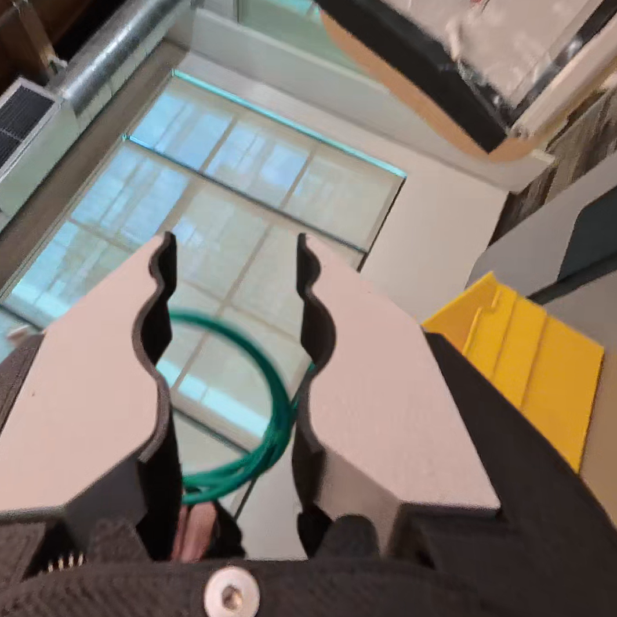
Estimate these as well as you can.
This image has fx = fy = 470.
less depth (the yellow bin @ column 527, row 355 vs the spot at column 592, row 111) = yellow bin @ column 527, row 355
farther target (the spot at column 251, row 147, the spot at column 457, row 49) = spot at column 251, row 147
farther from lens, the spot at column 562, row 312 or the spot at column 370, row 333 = spot at column 562, row 312
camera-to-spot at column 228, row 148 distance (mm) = 3453
